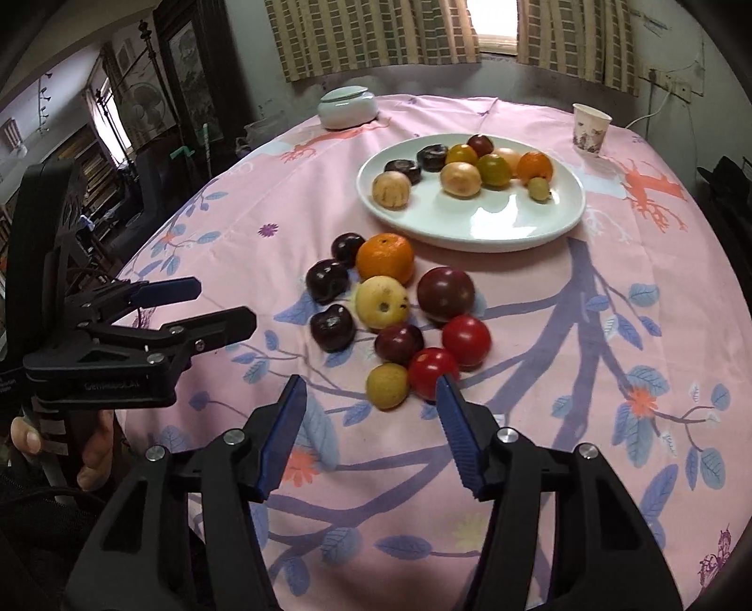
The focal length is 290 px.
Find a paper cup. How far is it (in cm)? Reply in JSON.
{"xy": [590, 128], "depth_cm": 29.9}
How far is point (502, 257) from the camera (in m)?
0.235
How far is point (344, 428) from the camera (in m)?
0.167
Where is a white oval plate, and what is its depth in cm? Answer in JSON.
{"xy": [494, 221], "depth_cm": 25.9}
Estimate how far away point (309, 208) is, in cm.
34.0
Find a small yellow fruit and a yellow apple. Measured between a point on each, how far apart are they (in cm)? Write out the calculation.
Small yellow fruit: at (387, 386), depth ~ 16.1 cm
Yellow apple: at (382, 302), depth ~ 19.0 cm
Difference across the image ~ 4.8 cm
Depth difference = 19.0 - 16.1 = 2.9 cm
Distance = sqrt(difference across the image**2 + depth difference**2) = sqrt(4.8**2 + 2.9**2) = 5.6 cm
